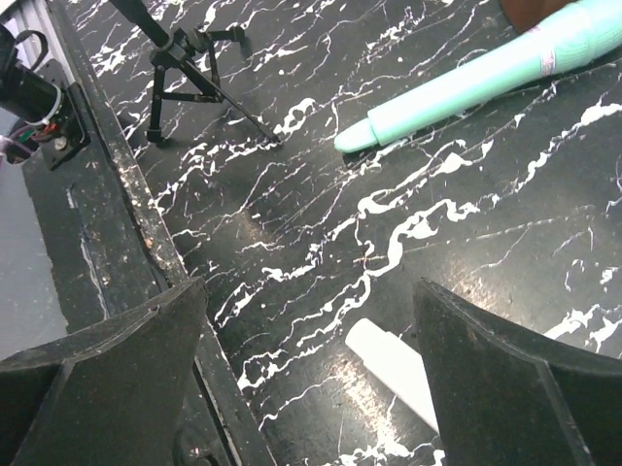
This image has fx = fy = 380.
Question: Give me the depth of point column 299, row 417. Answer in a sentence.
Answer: Relative to the camera, point column 299, row 417 sits at a depth of 29.7 cm.

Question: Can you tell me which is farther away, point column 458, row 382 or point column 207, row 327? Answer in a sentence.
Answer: Of the two, point column 458, row 382 and point column 207, row 327, the farther is point column 207, row 327.

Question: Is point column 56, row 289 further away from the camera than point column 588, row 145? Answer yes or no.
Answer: yes

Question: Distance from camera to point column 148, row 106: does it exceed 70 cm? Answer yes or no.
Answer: no

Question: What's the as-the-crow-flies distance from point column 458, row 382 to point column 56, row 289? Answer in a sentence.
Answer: The straight-line distance between point column 458, row 382 and point column 56, row 289 is 46.6 cm.

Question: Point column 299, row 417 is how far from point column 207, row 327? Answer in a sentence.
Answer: Point column 299, row 417 lies at a distance from point column 207, row 327 of about 11.7 cm.

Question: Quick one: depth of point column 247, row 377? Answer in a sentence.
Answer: Point column 247, row 377 lies at roughly 32.1 cm from the camera.

